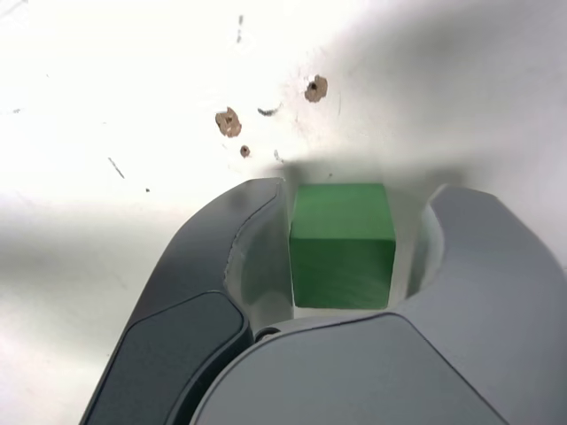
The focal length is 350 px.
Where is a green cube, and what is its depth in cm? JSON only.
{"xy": [343, 245], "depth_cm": 11.9}
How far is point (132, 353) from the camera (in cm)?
6.5
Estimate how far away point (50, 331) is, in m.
0.264
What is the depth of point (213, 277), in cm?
7.9
